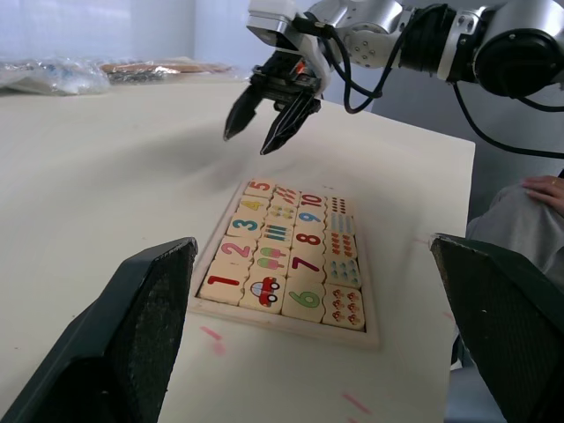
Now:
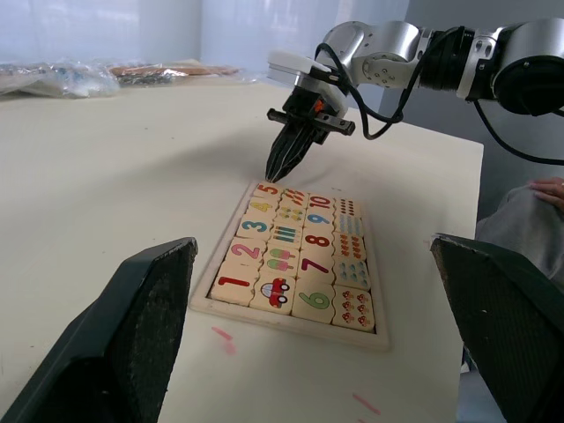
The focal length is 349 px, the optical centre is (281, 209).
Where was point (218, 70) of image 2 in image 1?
[211, 68]
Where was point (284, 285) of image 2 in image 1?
[274, 284]
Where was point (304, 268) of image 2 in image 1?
[295, 266]
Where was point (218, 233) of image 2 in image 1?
[208, 232]
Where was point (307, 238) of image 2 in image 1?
[298, 236]
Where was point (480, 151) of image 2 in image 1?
[472, 149]
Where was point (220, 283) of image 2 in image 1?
[210, 282]
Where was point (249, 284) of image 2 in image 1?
[239, 283]
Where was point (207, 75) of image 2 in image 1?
[199, 72]
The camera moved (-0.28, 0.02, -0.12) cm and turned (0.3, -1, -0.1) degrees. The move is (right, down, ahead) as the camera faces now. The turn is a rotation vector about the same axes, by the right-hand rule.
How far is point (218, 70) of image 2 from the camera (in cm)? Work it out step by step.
Same point in image 1: (211, 68)
Lens distortion: small
Corrected for the turn = (211, 68) rotated by (-0.3, 1, 0.1) degrees = (218, 70)
Shift in x = 218 − 218 = 0 px, too small to triangulate
Depth ≈ 85.2 cm
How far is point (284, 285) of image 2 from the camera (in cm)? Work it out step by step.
Same point in image 1: (274, 284)
Lens distortion: small
Corrected for the turn = (274, 284) rotated by (-0.3, 1, 0.1) degrees = (280, 286)
Shift in x = 280 − 284 = -4 px, too small to triangulate
Depth ≈ 24.5 cm
